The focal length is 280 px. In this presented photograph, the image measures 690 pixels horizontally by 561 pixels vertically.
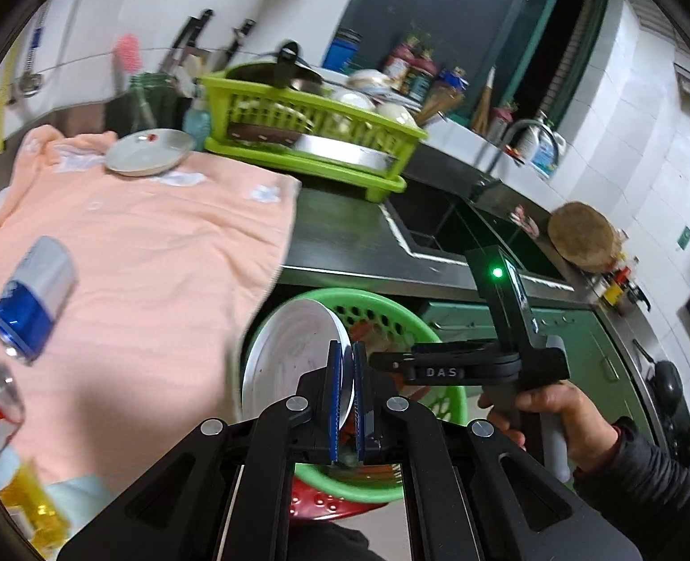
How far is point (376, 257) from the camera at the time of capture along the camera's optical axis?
1.372 feet

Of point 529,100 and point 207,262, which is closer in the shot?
point 207,262

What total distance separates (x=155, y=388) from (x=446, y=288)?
0.422 m

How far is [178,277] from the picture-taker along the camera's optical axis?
0.247m

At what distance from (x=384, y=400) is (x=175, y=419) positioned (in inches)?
6.76

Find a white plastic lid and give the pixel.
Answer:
(292, 348)

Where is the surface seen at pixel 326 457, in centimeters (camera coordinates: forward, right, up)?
(6.6, -0.5, -4.9)

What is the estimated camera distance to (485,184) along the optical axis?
78.4 centimetres

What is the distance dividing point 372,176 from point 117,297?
45.3cm

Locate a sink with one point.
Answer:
(435,219)

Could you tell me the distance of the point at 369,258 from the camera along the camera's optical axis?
0.410 metres

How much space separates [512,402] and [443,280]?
0.284 m

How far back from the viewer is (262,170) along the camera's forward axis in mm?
412

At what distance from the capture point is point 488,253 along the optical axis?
186 millimetres

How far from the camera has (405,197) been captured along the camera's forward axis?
0.848 metres

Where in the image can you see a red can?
[2, 407]

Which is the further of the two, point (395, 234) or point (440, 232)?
point (440, 232)

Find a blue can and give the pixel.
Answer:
(33, 295)

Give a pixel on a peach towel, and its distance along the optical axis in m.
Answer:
(145, 259), 0.244 m

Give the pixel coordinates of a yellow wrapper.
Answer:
(29, 514)

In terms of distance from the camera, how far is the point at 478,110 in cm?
80.0

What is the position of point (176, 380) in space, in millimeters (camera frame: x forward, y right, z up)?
(180, -135, -80)
